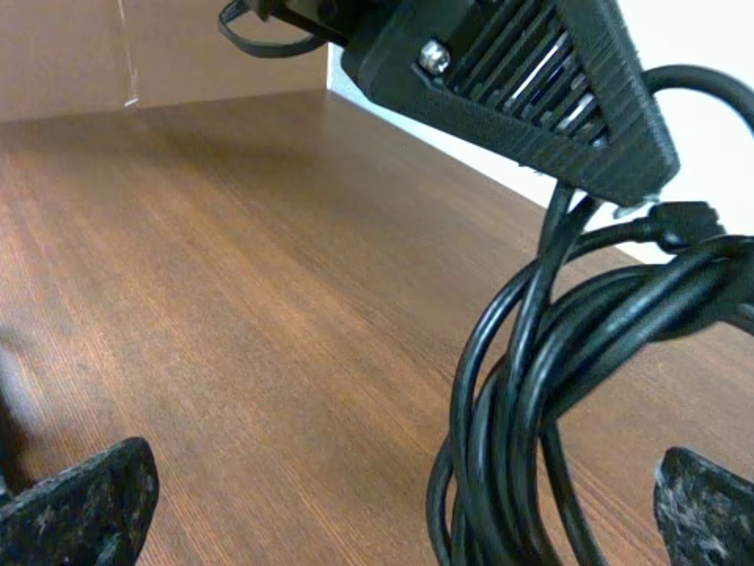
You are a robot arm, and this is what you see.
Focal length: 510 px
(1) Could you work out how far sideways the hand must move to line up with the black plug at pixel <687, 222>?
Solution: right: 6.5cm
(2) Relative to the claw's center line in the wrist camera, how far up or down is the black plug at pixel <687, 222>?
Solution: up: 3.4cm
